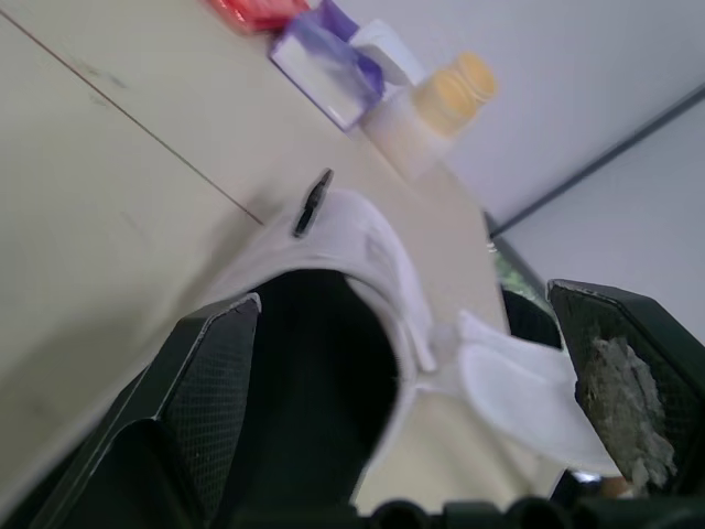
**Question:** Work out how far point [399, 179] is from the camera's viewpoint.
**Answer:** Looks like 50.6 cm.

**Question:** 20 cm — is point [632, 466] closer than that to the camera?
**Answer:** yes

**Question:** Tell me the distance from the camera to point [123, 246].
**Answer:** Maybe 16.8 cm.

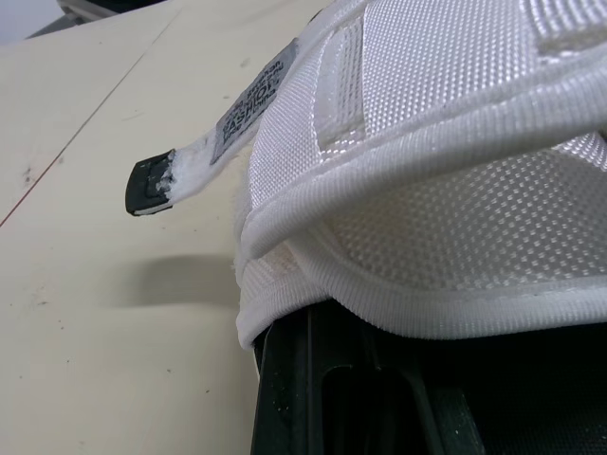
**Question:** Work out how far point [50, 247] is from the camera's viewpoint.
**Answer:** Looks like 17.0 cm.

**Question:** 7.2 cm — is point [207, 276] closer than that to the camera?
**Answer:** no

**Question:** Tell me the distance from the camera to point [196, 268].
**Answer:** Maybe 13.9 cm.

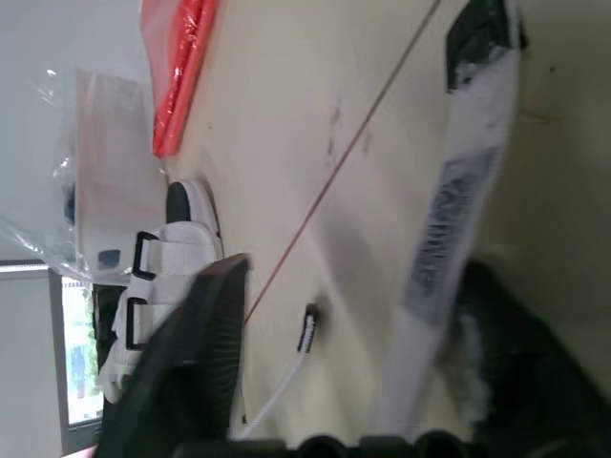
**Question:** Work out how far point [448, 197] is from the camera's viewpoint.
**Answer:** Looks like 7.9 cm.

**Question:** 20 cm — is point [434, 28] closer than that to the camera?
**Answer:** yes

**Question:** Tell me the distance from the camera to point [317, 415].
**Answer:** Maybe 14.7 cm.

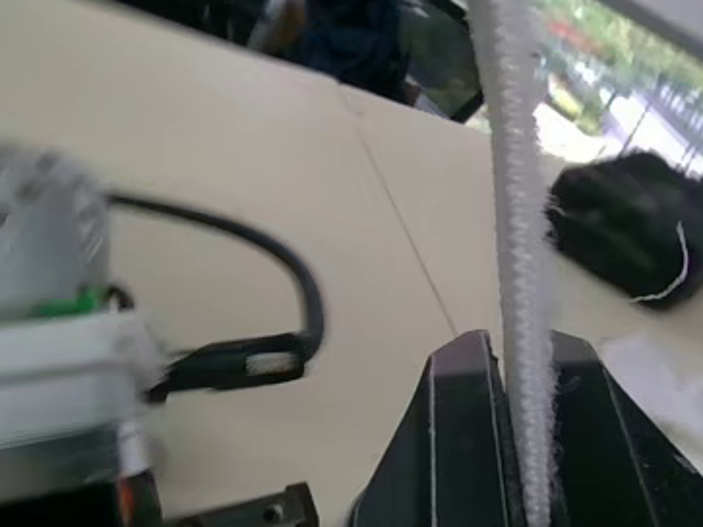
**Question:** Work out how far point [655, 214] is from the camera's viewpoint.
**Answer:** Looks like 57.6 cm.

**Question:** 6 cm — is point [10, 417] closer than that to the camera?
**Answer:** no

**Question:** Tell me the distance from the camera to point [576, 390].
**Answer:** Maybe 7.2 cm.

